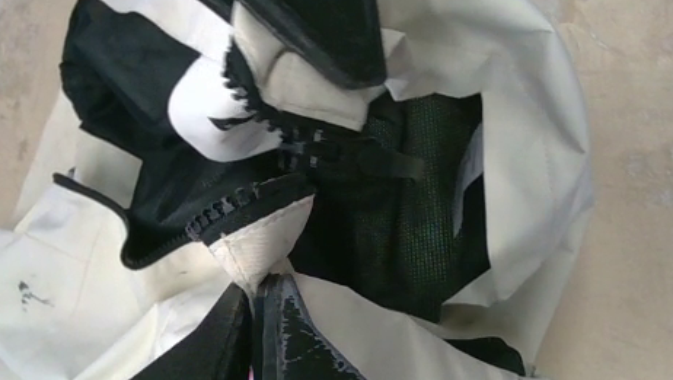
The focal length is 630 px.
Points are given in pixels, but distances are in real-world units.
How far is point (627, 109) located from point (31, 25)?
2.057 feet

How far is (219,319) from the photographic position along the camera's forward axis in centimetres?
11.0

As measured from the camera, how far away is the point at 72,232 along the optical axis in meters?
0.481

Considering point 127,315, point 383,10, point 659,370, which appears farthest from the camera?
point 127,315

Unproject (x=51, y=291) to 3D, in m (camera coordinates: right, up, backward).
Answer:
(-0.225, -0.080, -0.482)

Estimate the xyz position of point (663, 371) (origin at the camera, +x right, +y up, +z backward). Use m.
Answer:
(0.180, -0.101, -0.360)

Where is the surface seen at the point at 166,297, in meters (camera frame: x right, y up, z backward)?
(-0.120, -0.075, -0.435)

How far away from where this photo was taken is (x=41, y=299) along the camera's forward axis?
0.485 meters

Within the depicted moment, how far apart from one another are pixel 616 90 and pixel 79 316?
15.98 inches

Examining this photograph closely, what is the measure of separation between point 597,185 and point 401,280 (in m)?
0.140

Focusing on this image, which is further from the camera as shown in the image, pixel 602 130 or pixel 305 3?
pixel 602 130

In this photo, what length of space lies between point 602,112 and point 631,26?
5.6 centimetres

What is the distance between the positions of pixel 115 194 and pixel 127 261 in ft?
0.544

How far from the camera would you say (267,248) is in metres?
0.151

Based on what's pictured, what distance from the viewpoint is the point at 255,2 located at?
143 millimetres

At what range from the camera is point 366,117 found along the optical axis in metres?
0.182

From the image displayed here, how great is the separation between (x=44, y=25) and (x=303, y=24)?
2.114 ft

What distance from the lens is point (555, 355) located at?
385mm

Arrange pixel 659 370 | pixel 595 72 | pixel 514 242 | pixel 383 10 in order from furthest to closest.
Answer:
pixel 595 72 → pixel 659 370 → pixel 514 242 → pixel 383 10

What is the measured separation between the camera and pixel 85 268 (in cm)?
47.0

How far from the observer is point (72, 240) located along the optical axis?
47.9 cm

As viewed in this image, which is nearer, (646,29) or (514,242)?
(514,242)
